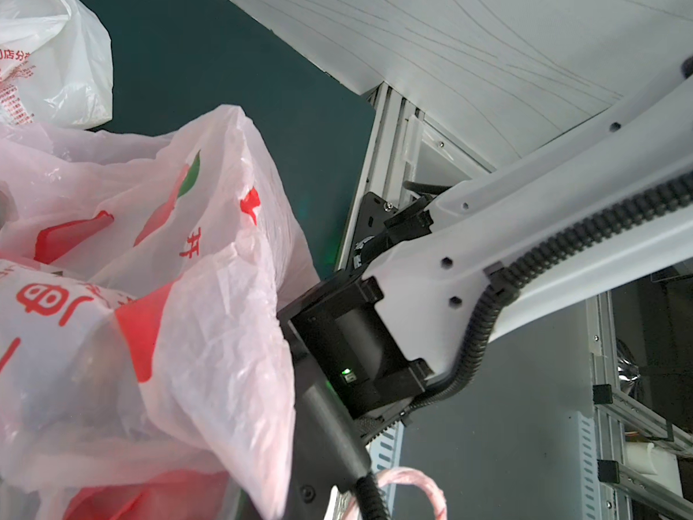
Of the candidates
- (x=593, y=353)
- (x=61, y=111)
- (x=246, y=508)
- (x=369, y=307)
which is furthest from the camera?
(x=593, y=353)

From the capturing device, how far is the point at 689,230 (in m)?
0.164

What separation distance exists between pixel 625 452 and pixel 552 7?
2.114ft

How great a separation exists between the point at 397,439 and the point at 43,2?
52.8 centimetres

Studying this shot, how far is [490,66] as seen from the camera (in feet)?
2.027

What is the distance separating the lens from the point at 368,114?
2.021 feet

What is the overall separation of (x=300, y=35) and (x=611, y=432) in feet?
2.539

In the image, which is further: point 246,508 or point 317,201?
point 317,201

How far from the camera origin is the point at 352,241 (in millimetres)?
506

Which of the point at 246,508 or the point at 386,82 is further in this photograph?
the point at 386,82

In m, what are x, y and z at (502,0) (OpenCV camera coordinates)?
(0.187, -0.302, 0.545)

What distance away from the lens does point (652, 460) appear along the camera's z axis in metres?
0.735

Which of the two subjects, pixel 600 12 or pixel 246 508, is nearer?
pixel 246 508

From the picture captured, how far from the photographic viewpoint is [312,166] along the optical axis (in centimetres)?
51.3

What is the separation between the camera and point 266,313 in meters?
0.096

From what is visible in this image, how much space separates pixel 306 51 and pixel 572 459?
2.298 ft

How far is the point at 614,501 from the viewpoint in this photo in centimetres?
66.0

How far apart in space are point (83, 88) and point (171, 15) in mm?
209

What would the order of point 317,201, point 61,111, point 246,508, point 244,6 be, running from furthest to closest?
point 244,6
point 317,201
point 61,111
point 246,508

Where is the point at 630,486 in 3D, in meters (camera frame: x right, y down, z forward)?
(0.420, 0.324, 0.662)

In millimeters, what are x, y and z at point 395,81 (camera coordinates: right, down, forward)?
(70, -263, 654)

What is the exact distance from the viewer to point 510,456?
55.5 cm

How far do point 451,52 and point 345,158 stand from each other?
215 millimetres
